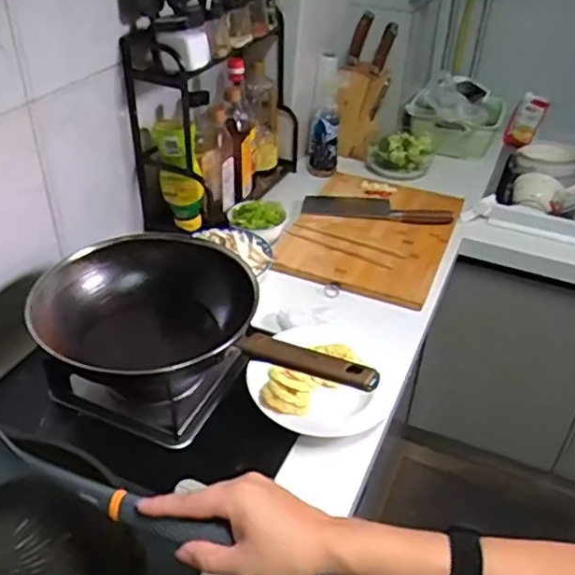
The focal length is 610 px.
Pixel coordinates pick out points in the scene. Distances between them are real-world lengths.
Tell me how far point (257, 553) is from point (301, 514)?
4.3cm

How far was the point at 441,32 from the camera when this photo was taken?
1487 mm

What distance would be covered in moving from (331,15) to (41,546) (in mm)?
1127

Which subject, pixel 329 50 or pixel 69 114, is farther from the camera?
pixel 329 50

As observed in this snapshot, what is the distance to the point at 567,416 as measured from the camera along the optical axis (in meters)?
1.502

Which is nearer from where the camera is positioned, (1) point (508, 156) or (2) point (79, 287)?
(2) point (79, 287)

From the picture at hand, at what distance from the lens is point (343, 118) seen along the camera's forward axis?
141.6 centimetres

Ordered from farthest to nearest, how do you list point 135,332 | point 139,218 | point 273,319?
1. point 139,218
2. point 273,319
3. point 135,332

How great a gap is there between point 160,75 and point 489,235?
28.37 inches

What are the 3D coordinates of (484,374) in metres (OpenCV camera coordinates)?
(0.485, 0.214, 1.513)

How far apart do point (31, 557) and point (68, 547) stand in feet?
0.109

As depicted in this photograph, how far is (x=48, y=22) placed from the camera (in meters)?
0.849

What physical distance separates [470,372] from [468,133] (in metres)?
0.584

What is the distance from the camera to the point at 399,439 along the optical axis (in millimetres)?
1709

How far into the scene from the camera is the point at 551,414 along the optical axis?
151.7cm

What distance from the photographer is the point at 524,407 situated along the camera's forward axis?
153.8cm

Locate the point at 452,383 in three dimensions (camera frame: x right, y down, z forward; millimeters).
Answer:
(418, 242, 1562)

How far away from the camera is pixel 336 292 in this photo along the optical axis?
3.601 ft

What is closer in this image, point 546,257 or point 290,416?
point 290,416

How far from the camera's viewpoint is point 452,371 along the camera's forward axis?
1559mm

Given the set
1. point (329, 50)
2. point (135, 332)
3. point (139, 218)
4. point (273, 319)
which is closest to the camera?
point (135, 332)

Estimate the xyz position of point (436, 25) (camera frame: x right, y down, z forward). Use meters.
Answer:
(0.364, -0.640, 1.474)

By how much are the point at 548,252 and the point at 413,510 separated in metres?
0.871
